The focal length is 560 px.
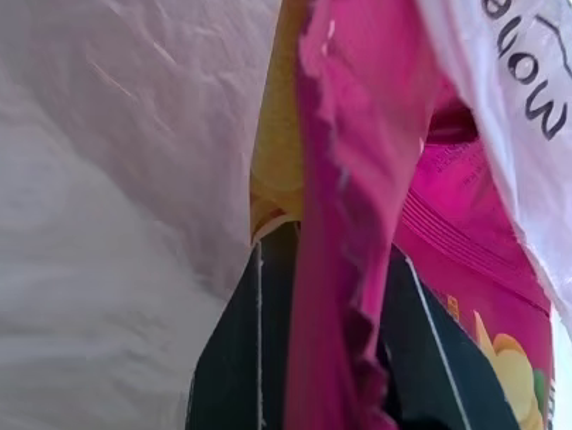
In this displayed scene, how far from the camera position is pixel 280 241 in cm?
8.2

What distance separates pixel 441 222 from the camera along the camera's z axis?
0.421 ft

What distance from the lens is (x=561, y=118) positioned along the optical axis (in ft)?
0.359

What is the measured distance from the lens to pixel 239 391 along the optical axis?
0.064 m

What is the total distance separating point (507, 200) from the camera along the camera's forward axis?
0.381 ft

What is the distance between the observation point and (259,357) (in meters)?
0.067

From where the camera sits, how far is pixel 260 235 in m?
0.093

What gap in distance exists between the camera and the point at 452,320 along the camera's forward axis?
2.95 inches

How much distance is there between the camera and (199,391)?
66 mm
